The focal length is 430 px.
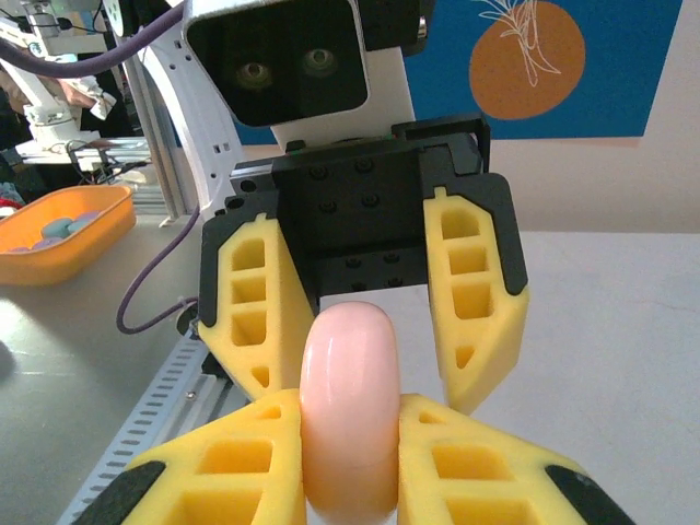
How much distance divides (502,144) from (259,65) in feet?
2.14

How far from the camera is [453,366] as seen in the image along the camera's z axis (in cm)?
11.0

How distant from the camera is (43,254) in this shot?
587mm

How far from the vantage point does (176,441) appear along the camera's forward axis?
0.07m

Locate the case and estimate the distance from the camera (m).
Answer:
[349, 384], 0.078 m

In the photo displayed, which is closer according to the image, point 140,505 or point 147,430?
point 140,505

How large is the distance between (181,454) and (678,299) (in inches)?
24.39

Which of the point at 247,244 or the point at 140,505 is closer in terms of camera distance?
the point at 140,505

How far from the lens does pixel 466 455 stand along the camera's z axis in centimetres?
7.0

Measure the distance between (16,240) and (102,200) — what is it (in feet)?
0.47

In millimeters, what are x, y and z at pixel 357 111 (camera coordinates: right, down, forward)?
(3, -53, 152)

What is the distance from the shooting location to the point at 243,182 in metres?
0.16

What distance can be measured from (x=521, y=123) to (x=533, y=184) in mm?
107

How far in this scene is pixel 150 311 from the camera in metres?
0.56

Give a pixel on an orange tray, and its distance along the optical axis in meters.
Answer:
[77,255], 0.628 meters

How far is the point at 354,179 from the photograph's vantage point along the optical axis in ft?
0.49

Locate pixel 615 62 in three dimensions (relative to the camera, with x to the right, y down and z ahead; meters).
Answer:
(0.381, -0.284, 0.606)

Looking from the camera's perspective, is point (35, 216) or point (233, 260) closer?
point (233, 260)

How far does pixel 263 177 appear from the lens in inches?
6.15
